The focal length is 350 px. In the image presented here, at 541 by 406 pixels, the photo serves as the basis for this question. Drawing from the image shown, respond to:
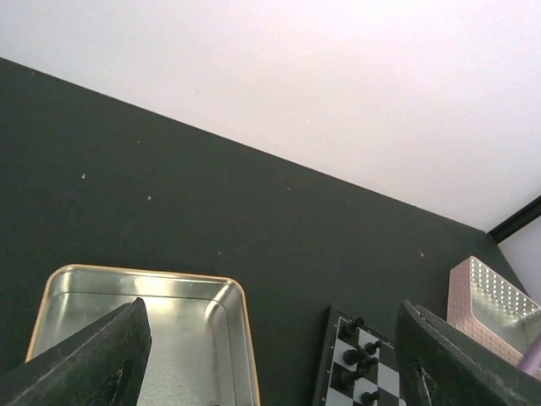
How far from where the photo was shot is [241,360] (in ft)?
1.105

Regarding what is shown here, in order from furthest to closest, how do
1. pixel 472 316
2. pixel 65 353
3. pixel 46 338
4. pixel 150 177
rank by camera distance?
1. pixel 472 316
2. pixel 150 177
3. pixel 46 338
4. pixel 65 353

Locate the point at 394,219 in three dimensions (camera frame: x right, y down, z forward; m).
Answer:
(0.257, 0.035, 0.713)

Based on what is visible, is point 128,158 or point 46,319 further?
point 128,158

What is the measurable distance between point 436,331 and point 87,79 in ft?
2.200

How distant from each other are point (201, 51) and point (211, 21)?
0.051 meters

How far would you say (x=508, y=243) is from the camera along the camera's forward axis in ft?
2.910

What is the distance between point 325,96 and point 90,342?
619 mm

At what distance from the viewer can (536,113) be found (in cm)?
66.7

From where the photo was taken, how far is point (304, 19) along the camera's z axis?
0.533 m

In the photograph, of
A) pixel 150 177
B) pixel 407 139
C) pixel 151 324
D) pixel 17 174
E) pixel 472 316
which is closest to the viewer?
pixel 151 324

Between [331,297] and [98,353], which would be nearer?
[98,353]

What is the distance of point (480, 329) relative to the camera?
0.528 metres

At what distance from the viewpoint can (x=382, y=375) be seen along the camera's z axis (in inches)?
16.59

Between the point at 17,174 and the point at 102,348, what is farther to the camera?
the point at 17,174

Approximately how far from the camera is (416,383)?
0.082m

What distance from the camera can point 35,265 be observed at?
0.344 metres

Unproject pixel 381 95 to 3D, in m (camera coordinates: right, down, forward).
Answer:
(0.205, -0.198, 0.630)

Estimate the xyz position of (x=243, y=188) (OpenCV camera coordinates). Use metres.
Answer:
(-0.044, -0.023, 0.565)

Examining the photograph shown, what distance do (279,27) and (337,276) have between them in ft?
1.309

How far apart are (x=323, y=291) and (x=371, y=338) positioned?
0.088m

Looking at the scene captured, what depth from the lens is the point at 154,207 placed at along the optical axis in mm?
459

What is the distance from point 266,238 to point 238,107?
0.268 metres
